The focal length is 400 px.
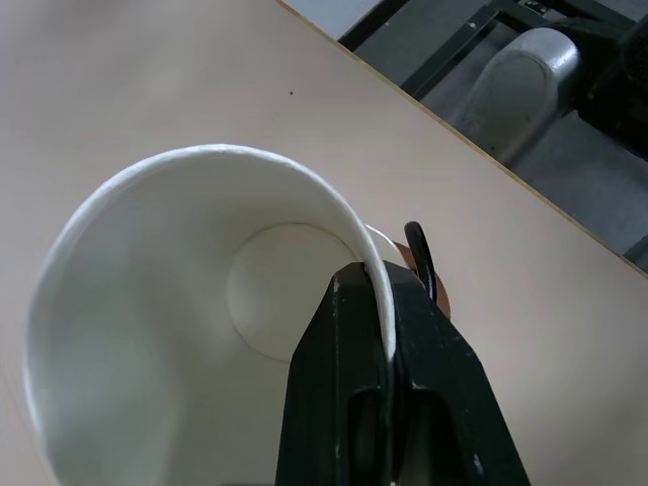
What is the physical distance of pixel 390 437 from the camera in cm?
6.1

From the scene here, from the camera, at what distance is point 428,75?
92.6cm

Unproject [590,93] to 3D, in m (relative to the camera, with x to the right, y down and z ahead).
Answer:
(0.244, -0.139, 0.361)

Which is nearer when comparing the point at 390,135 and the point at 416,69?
the point at 390,135

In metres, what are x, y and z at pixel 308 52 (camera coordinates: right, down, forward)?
(-0.014, -0.168, 0.344)

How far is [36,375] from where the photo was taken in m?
0.070

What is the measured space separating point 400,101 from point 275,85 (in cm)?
10.8

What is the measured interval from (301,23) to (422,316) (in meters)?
0.360

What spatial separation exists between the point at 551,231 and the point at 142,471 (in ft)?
0.842

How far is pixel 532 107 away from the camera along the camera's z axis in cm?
37.4

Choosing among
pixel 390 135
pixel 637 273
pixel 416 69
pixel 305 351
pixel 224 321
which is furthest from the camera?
pixel 416 69

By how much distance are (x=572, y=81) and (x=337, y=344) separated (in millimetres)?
404

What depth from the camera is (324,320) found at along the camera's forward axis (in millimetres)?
67

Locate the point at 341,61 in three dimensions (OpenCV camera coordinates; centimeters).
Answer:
(1.5, -15.5, 33.5)

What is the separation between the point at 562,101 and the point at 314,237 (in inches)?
13.79

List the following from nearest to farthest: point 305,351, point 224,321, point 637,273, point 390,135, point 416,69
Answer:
point 305,351 → point 224,321 → point 637,273 → point 390,135 → point 416,69

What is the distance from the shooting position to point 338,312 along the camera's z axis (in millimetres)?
67

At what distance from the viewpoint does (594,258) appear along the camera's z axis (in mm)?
242

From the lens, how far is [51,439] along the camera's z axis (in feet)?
0.226

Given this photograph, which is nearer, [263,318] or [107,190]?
[107,190]

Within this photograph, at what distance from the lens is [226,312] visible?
0.138 metres

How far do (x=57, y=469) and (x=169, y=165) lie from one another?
0.056 metres

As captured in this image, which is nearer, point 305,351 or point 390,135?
point 305,351
